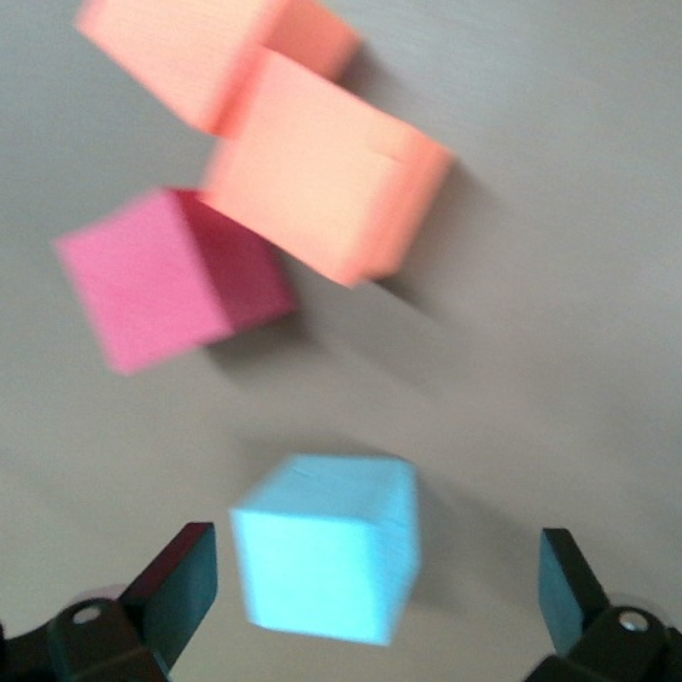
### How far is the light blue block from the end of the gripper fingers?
6.8 centimeters

